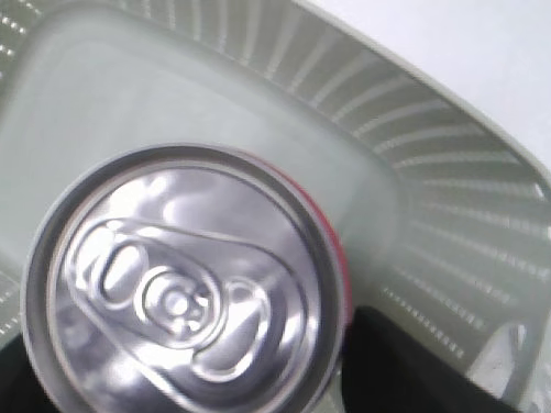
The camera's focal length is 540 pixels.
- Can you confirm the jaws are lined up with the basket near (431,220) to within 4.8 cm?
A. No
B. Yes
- A
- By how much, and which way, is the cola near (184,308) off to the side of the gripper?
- left 0.5 cm
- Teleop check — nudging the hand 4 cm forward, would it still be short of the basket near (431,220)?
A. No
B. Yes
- B
